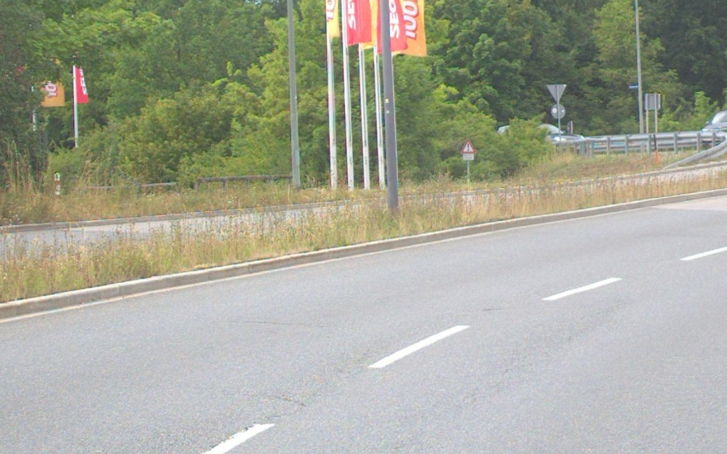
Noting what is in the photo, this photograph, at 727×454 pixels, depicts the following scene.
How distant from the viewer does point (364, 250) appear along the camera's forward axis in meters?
26.1

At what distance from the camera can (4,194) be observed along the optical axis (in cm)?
3237

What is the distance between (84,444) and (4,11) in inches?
1184

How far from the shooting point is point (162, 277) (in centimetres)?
2165

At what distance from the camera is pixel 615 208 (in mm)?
34424

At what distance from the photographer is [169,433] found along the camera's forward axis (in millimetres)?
11655

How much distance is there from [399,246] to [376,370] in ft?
40.7

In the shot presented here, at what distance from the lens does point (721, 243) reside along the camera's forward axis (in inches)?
1124

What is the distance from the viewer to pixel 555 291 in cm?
2156

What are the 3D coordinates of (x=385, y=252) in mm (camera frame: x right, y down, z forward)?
(267, 310, 26758)

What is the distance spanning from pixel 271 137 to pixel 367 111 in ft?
62.2

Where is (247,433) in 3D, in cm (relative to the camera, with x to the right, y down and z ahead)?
(-61, 108, 1167)

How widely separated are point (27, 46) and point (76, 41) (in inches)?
45.4

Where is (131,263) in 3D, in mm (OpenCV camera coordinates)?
(-2283, 355, 21794)

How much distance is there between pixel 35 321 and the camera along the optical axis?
702 inches

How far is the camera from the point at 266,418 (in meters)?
12.3
